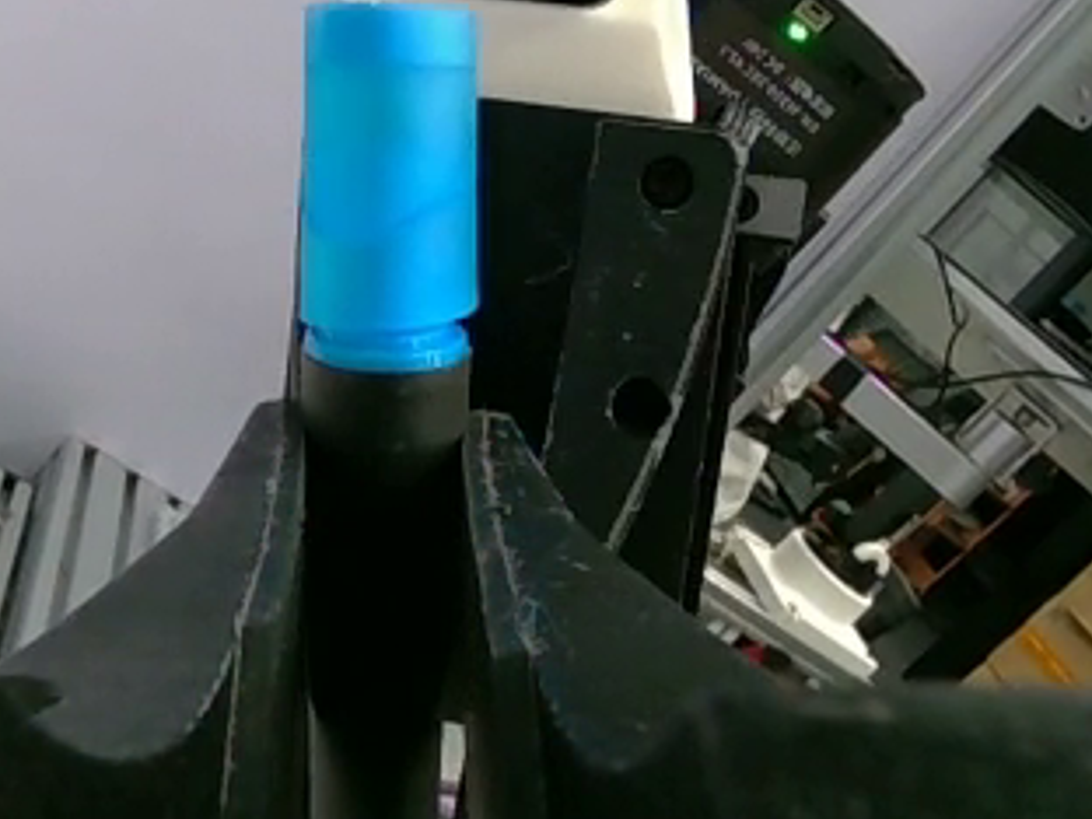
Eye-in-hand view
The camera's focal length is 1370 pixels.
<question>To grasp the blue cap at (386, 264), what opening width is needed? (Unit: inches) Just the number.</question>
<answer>0.6</answer>
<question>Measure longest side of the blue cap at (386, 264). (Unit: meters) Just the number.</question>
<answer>0.034</answer>
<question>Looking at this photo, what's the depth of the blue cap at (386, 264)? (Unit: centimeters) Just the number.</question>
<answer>12.8</answer>
